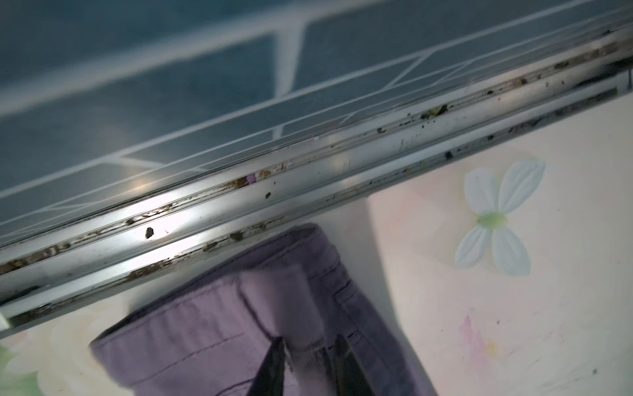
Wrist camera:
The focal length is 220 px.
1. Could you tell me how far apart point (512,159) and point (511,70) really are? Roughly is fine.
about 79 mm
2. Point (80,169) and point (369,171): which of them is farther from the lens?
point (369,171)
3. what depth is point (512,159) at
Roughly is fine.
about 199 mm
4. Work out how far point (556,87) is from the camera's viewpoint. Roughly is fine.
about 220 mm
